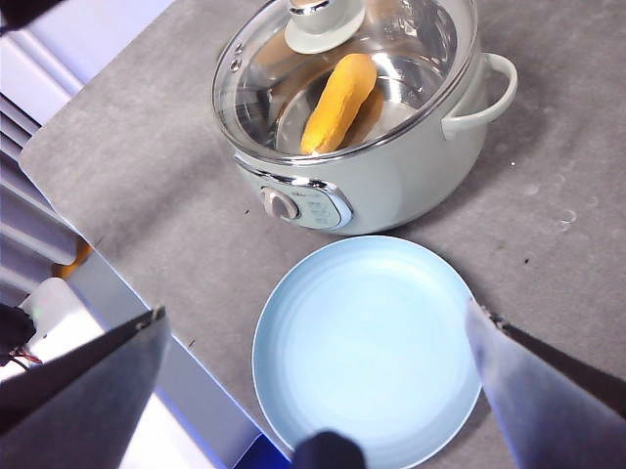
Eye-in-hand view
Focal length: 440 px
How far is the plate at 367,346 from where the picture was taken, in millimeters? 389
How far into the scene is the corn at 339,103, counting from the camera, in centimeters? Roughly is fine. 42
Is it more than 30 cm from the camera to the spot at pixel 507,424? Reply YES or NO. NO
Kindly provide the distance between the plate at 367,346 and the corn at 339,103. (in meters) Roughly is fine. 0.23
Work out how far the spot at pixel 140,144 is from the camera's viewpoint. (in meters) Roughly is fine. 0.65
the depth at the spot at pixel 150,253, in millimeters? 540
